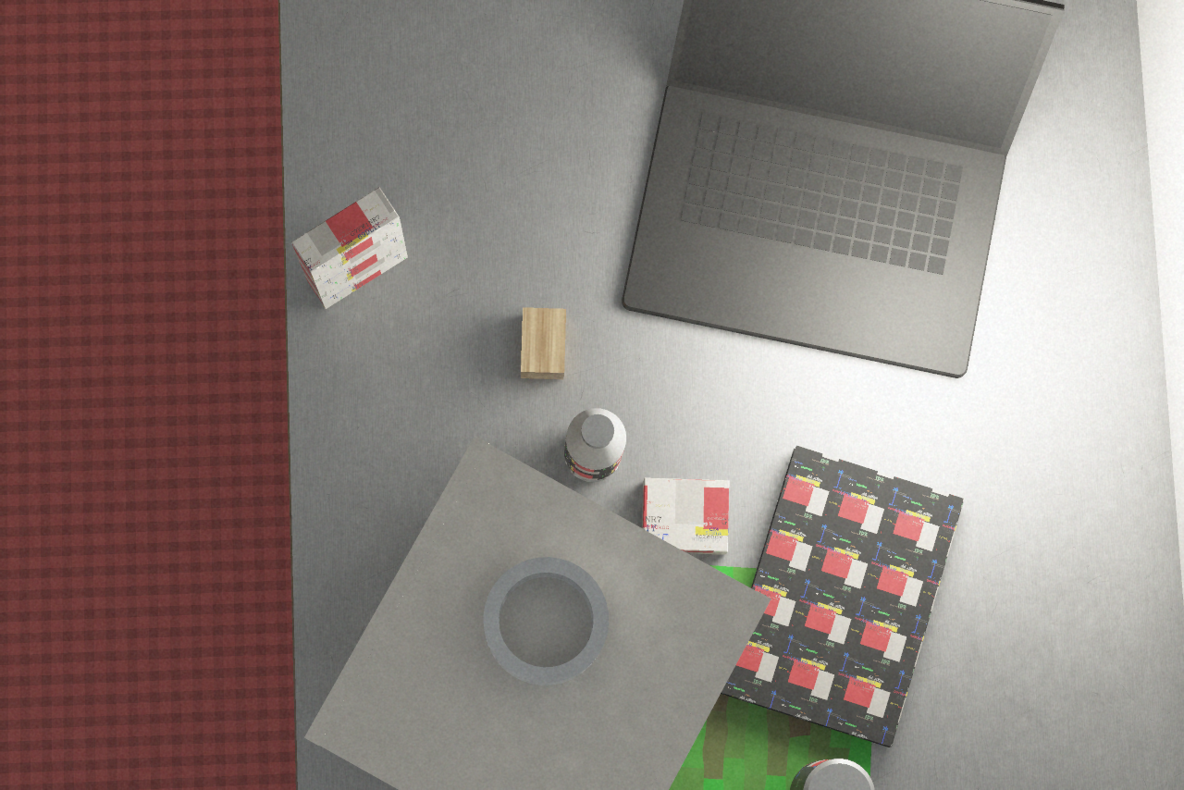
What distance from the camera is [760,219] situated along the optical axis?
245.2 cm

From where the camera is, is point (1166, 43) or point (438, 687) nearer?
point (438, 687)

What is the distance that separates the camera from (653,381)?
2436mm

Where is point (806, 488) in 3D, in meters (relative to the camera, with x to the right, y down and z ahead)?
(0.206, 0.090, 2.400)

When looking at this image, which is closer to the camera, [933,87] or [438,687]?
[438,687]

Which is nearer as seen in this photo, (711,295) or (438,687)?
(438,687)

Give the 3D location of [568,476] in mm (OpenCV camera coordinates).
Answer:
(-23, 79, 2419)

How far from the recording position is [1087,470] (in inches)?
95.85

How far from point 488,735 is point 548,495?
0.203 metres

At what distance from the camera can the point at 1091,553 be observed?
95.35 inches

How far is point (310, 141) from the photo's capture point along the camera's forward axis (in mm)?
2463

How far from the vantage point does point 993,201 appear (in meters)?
2.462

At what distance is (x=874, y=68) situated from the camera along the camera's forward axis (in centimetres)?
240.1

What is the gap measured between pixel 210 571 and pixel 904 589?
1070 millimetres

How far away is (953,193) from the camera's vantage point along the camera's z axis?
8.074 feet

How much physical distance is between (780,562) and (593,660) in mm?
439

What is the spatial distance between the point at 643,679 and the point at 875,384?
52.7cm
